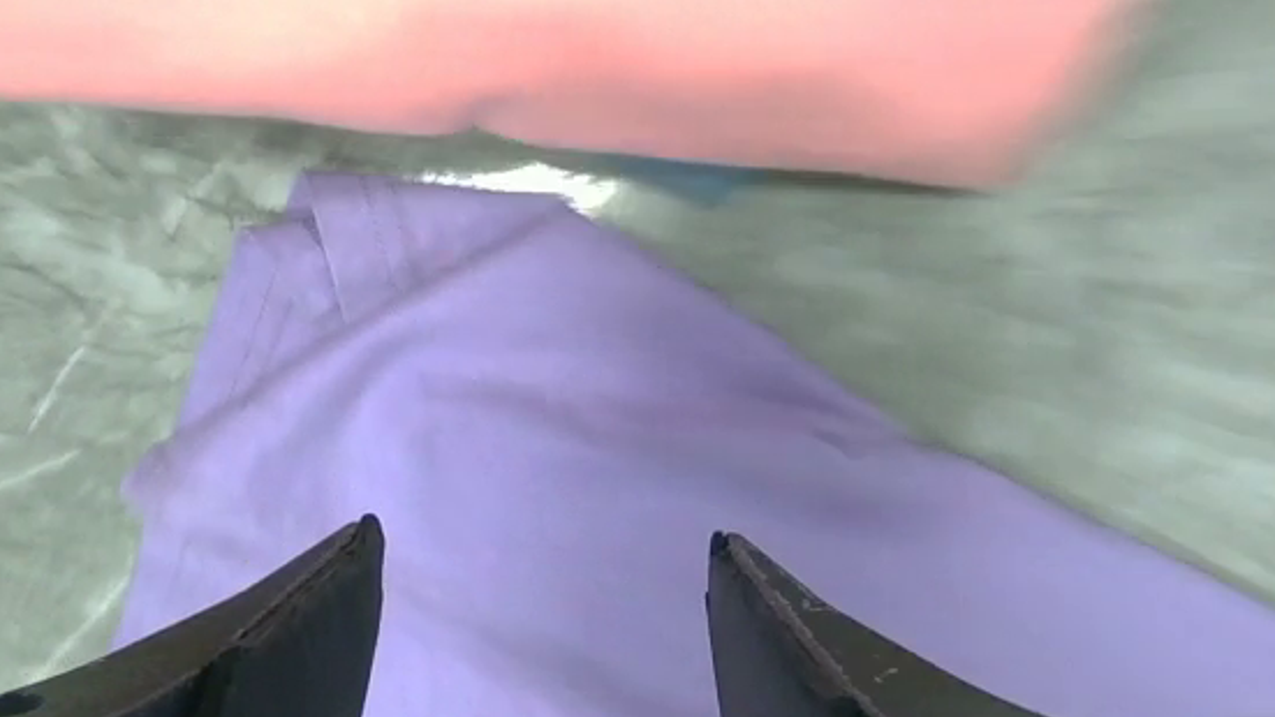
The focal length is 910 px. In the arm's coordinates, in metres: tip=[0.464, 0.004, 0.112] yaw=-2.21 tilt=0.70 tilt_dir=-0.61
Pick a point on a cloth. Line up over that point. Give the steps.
Cloth: pixel (894, 28)
Where the gripper would land: (569, 435)
Gap right in the image ~ 0.063 m
Gap up in the image ~ 0.091 m
Image right, in the arm's axes = (cos(yaw), sin(yaw)) = (cos(-2.21), sin(-2.21)) = (-0.597, -0.803)
Image up, in the arm's axes = (-sin(yaw), cos(yaw)) = (0.803, -0.597)
Move = gap right * image right + gap up * image up = 0.063 * (-0.597, -0.803) + 0.091 * (0.803, -0.597) = (0.035, -0.105) m
Goal = tip + move = (0.464, 0.004) + (0.035, -0.105) = (0.499, -0.101) m
Distance to move = sqrt(0.035**2 + (-0.105)**2) = 0.111 m
Lined up to begin with (within 0.02 m)? 0.111 >= 0.02, so no
